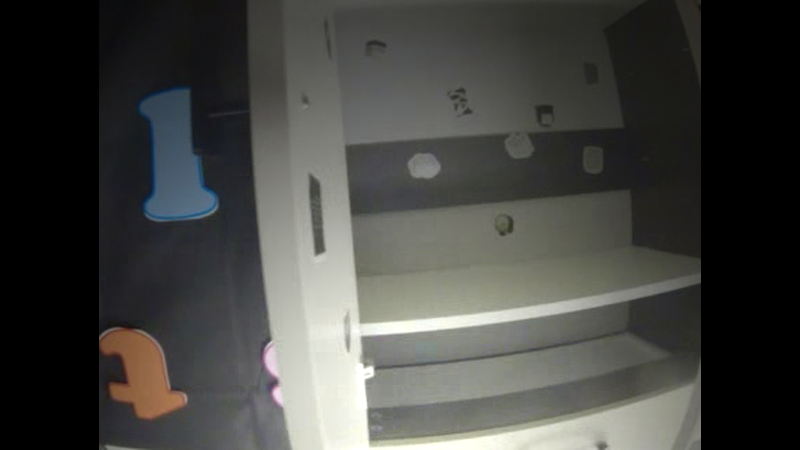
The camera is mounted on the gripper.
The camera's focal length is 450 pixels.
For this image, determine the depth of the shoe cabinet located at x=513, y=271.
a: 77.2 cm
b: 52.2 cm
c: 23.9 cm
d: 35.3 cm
b
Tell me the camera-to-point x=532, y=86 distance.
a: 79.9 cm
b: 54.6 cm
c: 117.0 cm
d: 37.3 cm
b
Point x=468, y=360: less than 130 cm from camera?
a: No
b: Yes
b
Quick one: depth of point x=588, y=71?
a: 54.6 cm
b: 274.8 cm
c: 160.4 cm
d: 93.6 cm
a
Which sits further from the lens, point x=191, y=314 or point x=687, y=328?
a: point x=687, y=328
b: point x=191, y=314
b
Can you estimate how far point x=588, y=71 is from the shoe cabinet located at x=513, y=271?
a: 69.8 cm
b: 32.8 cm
b
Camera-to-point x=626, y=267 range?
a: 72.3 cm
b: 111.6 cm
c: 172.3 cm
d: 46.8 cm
d
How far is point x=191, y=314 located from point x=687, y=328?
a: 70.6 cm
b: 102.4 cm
b
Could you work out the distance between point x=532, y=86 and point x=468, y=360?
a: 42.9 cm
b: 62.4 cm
a
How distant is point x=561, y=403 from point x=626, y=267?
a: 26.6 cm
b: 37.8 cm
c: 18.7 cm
c
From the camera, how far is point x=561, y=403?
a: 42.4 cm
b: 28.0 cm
a
